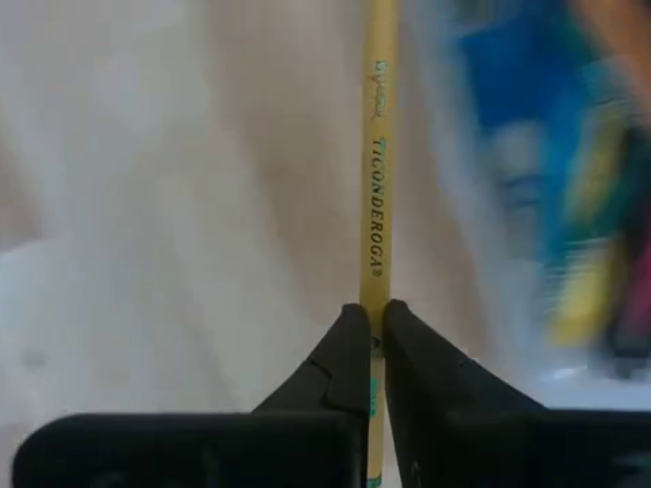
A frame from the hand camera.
The point at (x=206, y=338) lies at roughly 18.6 cm from the camera.
Looking through the camera, the point at (x=266, y=269) is about 17.9 cm away.
The distance between the lens and the yellow pencil at (x=377, y=149) is 10.1 cm.
The distance from the camera to the point at (x=334, y=235) minus the distance to the point at (x=366, y=212) comes out to 7.1 cm.
Seen from the camera, the point at (x=624, y=347) lies at a depth of 16.6 cm.
